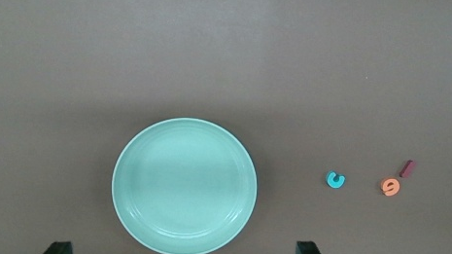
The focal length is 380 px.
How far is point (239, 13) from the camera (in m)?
0.508
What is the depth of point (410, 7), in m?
0.517
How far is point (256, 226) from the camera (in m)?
0.551
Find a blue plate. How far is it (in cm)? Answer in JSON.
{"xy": [183, 188], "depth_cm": 53.4}
